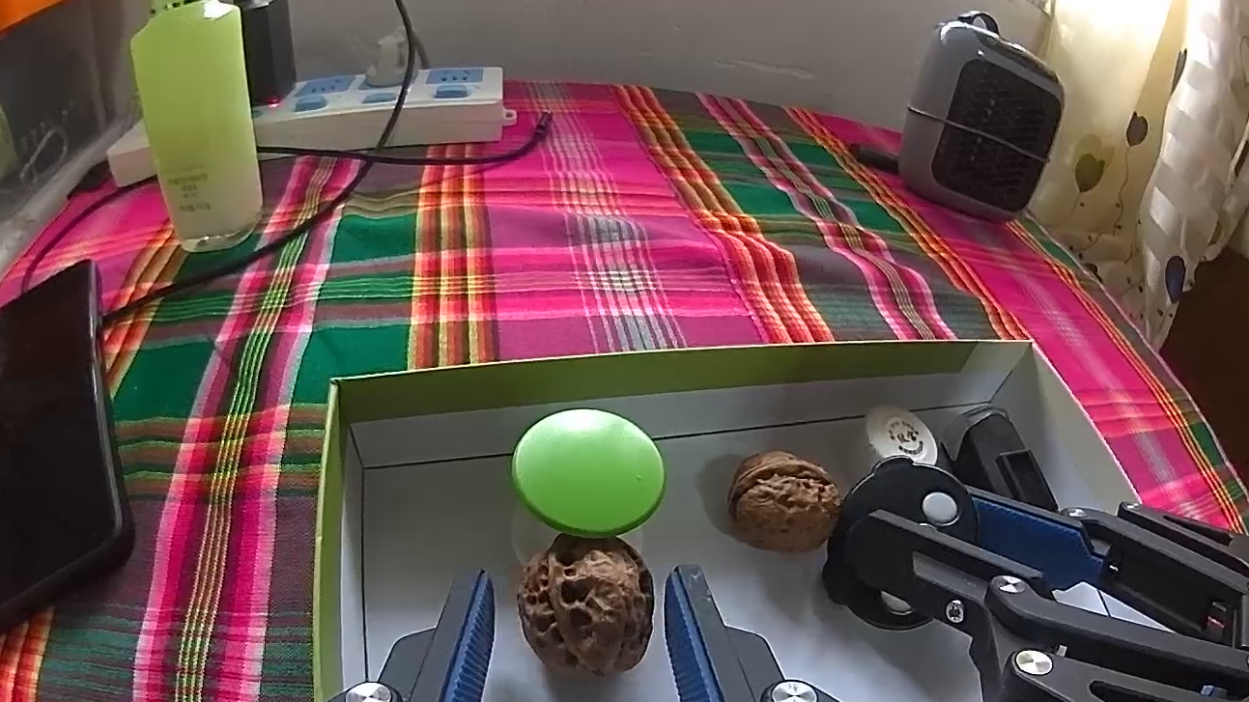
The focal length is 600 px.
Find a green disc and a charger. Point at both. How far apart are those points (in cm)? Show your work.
Green disc: pixel (587, 469), depth ≈ 12.6 cm
Charger: pixel (269, 50), depth ≈ 25.2 cm
Offset across the image ≈ 28.5 cm
Depth offset = 25.2 − 12.6 = 12.6 cm
Total distance = √(offset across the image² + depth offset²) = √(28.5² + 12.6²) = 31.2 cm
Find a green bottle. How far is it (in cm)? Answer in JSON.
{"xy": [197, 95], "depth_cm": 17.1}
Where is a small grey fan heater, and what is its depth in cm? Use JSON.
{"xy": [978, 114], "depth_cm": 27.7}
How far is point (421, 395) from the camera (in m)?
0.140
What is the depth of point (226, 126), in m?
0.190
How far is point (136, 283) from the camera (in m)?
0.203
